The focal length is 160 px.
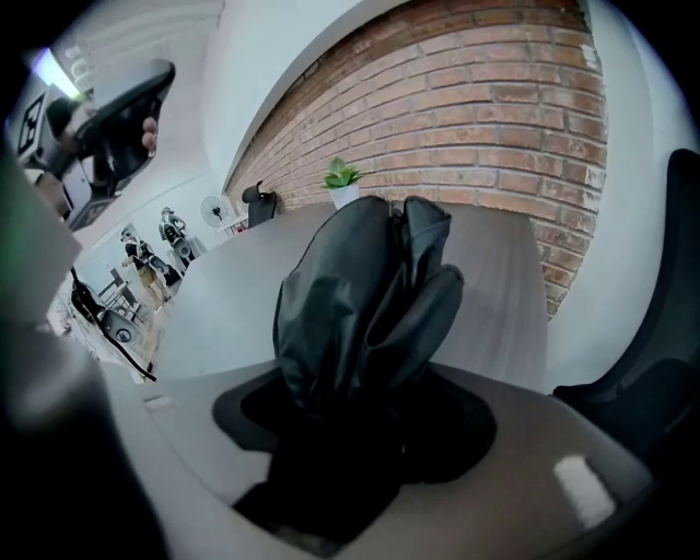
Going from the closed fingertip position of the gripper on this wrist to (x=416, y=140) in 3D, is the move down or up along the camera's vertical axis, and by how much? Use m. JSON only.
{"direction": "up", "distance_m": 0.481}

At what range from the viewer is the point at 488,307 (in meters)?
0.15

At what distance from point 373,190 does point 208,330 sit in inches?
27.49

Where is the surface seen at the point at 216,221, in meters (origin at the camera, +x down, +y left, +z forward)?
(-1.182, 2.928, 2.837)

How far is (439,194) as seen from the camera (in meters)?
0.46

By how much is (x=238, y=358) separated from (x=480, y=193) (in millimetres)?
644

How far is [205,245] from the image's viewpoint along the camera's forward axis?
2932mm

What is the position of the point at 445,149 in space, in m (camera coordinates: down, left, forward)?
(-0.371, -0.272, 0.370)

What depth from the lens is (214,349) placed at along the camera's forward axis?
0.593 ft

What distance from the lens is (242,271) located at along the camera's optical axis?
375 mm

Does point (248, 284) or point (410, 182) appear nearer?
point (248, 284)

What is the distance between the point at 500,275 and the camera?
18.0 centimetres

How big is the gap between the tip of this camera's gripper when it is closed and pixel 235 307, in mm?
247

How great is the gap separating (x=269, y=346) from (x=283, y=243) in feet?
1.20

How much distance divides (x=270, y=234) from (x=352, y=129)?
53.5cm

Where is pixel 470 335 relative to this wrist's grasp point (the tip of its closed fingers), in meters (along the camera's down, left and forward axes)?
(0.003, -0.120, 0.026)

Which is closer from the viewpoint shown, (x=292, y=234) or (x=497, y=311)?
(x=497, y=311)

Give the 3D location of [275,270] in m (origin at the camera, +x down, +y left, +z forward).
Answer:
(-0.012, 0.165, 0.331)

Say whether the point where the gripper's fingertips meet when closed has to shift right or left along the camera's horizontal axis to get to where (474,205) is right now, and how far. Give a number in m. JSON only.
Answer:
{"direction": "right", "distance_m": 0.372}

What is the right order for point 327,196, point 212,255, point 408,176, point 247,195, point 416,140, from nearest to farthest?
point 416,140 → point 408,176 → point 212,255 → point 327,196 → point 247,195

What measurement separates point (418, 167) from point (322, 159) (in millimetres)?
510

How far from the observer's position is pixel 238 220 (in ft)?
5.29

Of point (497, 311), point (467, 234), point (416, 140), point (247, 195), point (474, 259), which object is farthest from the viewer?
point (247, 195)

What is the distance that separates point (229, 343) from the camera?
0.611 ft

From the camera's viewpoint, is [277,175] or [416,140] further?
[277,175]

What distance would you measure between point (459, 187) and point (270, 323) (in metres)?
0.58

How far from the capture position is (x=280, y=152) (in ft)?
3.02
